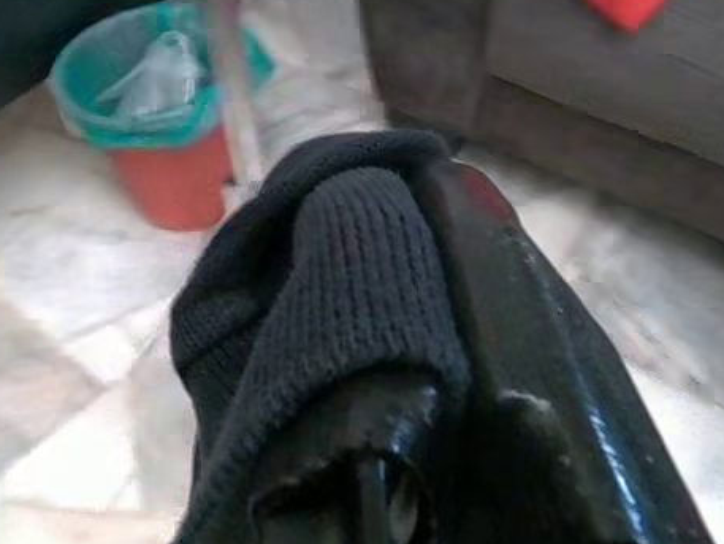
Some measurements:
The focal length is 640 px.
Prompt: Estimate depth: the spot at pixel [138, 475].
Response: Maybe 30.1 inches.

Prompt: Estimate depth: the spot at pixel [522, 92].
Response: Maybe 32.5 inches.

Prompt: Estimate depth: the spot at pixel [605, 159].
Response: Maybe 32.9 inches.

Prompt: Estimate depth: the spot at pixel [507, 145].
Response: Maybe 36.1 inches.

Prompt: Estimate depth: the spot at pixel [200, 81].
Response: Maybe 33.8 inches.

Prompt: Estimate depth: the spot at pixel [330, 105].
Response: Maybe 44.3 inches.

